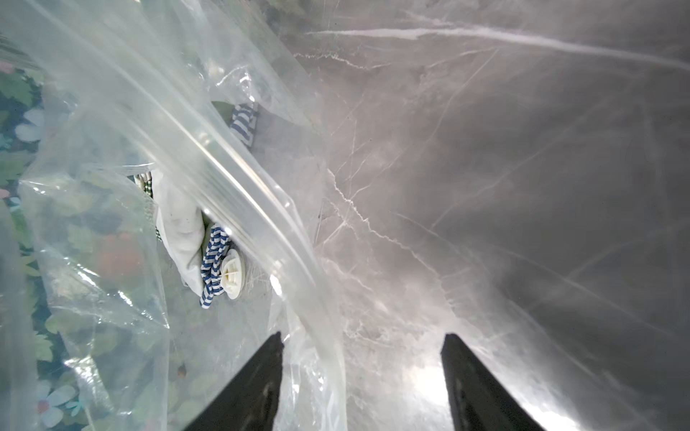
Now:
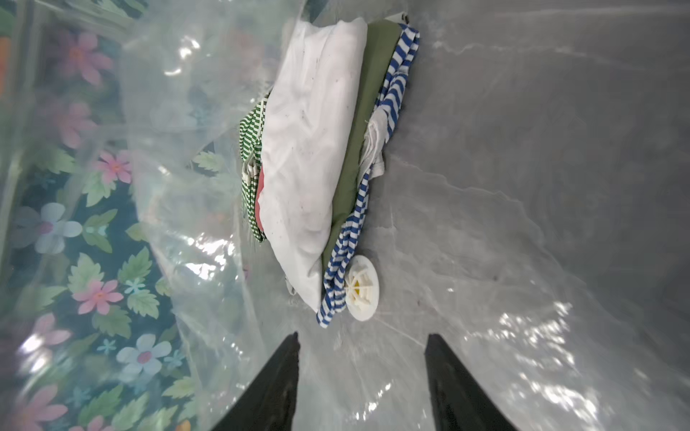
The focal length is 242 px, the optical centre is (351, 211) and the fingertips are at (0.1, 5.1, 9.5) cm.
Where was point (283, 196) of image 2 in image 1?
[161, 205]
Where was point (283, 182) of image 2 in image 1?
[162, 192]
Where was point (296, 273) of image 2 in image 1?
[180, 268]
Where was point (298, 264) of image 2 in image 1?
[178, 260]
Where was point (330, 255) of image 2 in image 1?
[205, 250]
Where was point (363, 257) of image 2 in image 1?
[233, 250]
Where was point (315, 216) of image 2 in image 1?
[183, 221]
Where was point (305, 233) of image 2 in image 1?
[178, 235]
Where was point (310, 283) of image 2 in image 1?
[191, 274]
